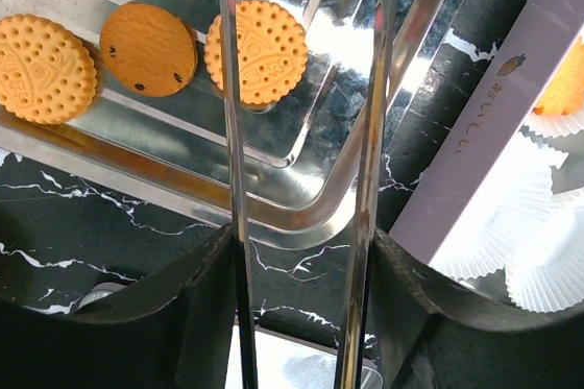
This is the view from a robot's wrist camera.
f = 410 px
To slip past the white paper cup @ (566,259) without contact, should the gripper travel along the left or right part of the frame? left
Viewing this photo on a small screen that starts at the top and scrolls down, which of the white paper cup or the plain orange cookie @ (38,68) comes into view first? the plain orange cookie
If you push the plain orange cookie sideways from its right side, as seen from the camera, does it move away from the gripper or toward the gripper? away from the gripper
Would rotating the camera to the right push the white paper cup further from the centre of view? no
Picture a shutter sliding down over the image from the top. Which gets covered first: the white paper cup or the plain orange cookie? the plain orange cookie
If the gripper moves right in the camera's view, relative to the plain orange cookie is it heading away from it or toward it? away from it
